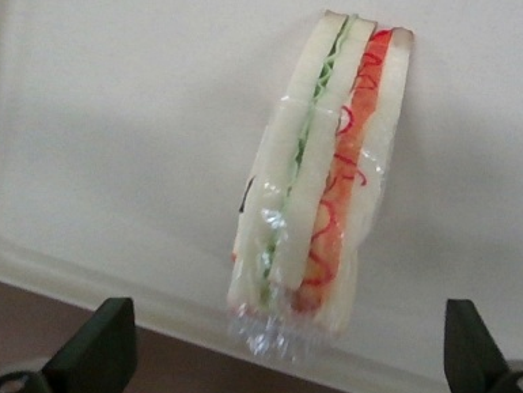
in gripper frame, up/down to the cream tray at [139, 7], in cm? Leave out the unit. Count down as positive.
-9.9
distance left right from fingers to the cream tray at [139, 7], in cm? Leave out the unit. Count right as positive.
-8.3
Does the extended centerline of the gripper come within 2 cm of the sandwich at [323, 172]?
No.
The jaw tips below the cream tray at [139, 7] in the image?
Yes.
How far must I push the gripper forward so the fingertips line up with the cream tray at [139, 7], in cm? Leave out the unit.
11.2
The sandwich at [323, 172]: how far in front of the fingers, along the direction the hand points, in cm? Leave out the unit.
3.9
